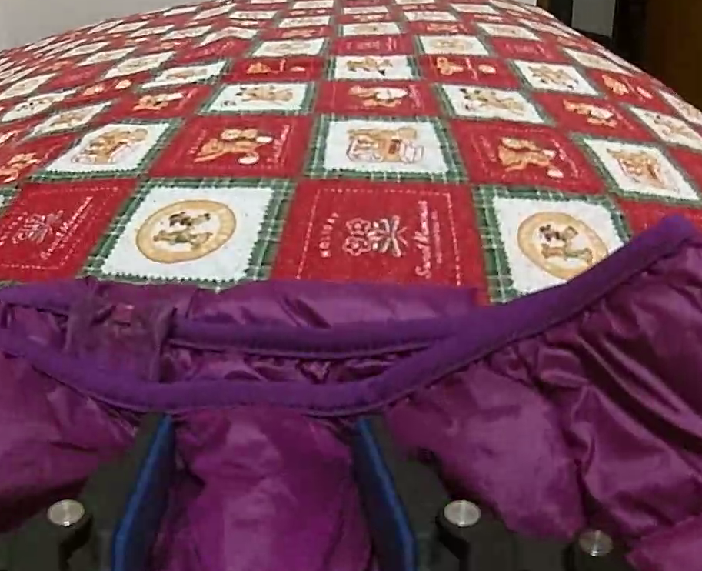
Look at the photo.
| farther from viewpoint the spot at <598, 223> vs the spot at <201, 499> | spot at <598, 223> |
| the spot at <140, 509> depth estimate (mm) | 69 |
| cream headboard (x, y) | not in view |
